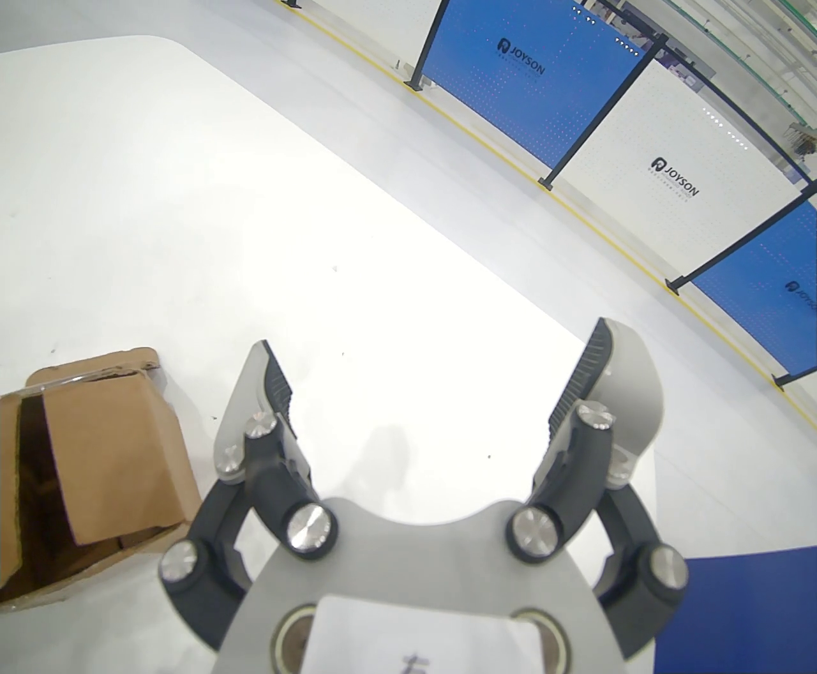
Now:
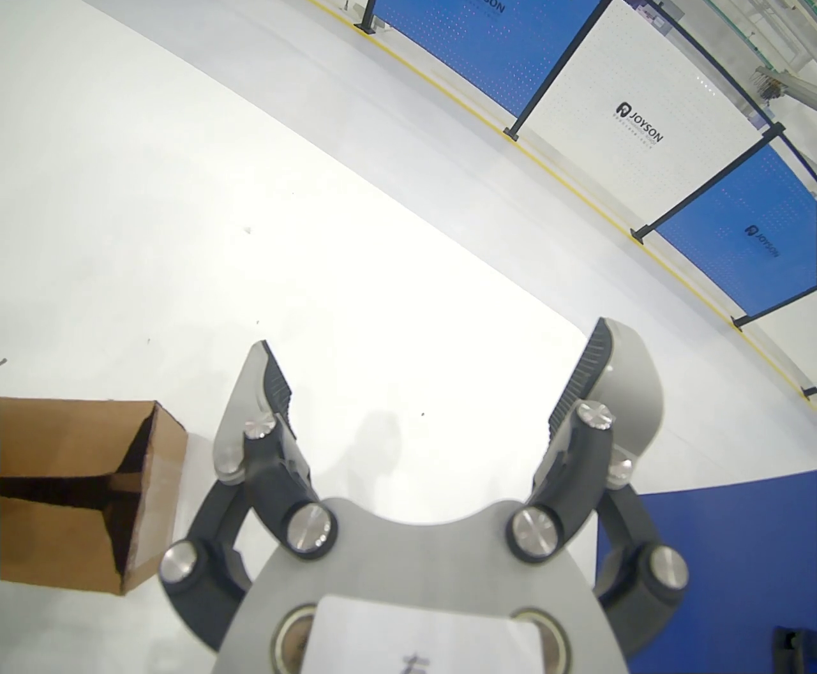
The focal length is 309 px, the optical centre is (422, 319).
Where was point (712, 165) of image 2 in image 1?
[749, 220]
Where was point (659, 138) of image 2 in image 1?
[694, 192]
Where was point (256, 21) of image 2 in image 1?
[317, 75]
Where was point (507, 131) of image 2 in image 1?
[541, 181]
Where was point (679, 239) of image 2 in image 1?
[716, 291]
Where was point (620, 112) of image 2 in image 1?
[655, 167]
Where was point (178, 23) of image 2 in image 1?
[248, 72]
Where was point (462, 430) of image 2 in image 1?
[527, 469]
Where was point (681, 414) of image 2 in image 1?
[721, 476]
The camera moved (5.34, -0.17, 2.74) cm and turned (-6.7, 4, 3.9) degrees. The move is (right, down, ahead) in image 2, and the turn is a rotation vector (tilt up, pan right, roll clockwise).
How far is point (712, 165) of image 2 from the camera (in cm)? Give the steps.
In image 1: (749, 220)
Lens distortion: too large to triangulate
Estimated depth ≈ 223.4 cm
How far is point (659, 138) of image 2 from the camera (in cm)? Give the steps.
In image 1: (694, 192)
Lens distortion: small
With the camera's turn undone = (694, 192) rotated by (6.7, -4, -3.9) degrees = (662, 138)
Disparity in x = 662 - 659 = 3 px, too small to triangulate
Estimated depth ≈ 226.4 cm
